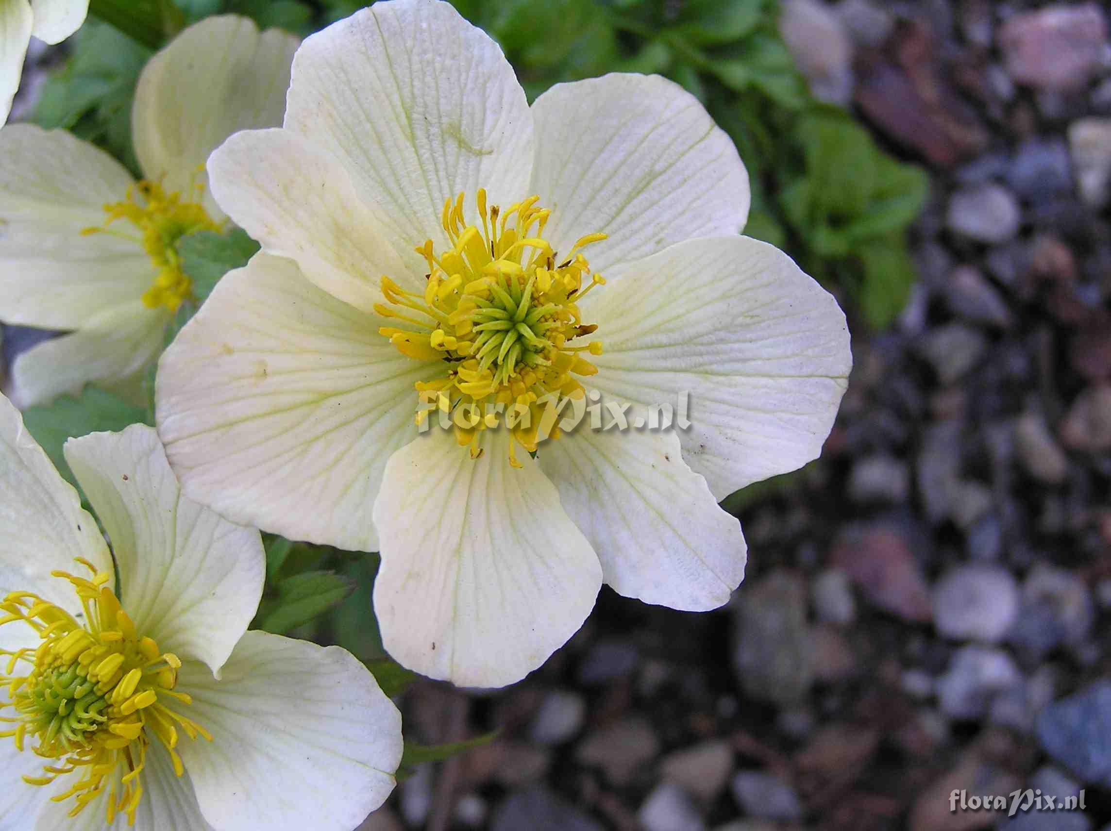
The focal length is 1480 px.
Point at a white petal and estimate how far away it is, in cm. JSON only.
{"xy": [287, 406], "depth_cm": 8.8}
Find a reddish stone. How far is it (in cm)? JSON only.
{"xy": [918, 100], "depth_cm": 17.0}
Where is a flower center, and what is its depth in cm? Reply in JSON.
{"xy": [496, 318], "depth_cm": 9.2}
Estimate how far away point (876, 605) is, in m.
0.159
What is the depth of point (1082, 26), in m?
0.177
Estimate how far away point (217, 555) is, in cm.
9.0
